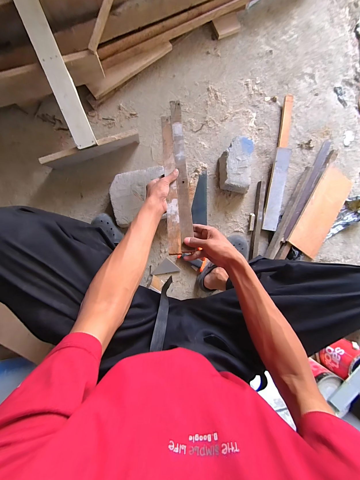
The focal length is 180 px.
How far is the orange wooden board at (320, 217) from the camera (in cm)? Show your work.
Opposite edges: (341, 172), (300, 250)
Physical span ≈ 39.6 cm
Span in the image = sqrt((341 - 300)^2 + (250 - 172)^2) = 88 px
Depth = focal length * physical span / span in the image = 180 * 39.6 / 88 = 81.0 cm
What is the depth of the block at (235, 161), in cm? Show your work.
Opposite edges: (238, 136), (232, 192)
Physical span ≈ 24.1 cm
Span in the image = sqrt((238 - 232)^2 + (192 - 136)^2) = 56 px
Depth = focal length * physical span / span in the image = 180 * 24.1 / 56 = 77.5 cm
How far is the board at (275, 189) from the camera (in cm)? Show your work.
Opposite edges: (284, 148), (268, 230)
Physical span ≈ 36.6 cm
Span in the image = sqrt((284 - 268)^2 + (230 - 148)^2) = 84 px
Depth = focal length * physical span / span in the image = 180 * 36.6 / 84 = 78.4 cm
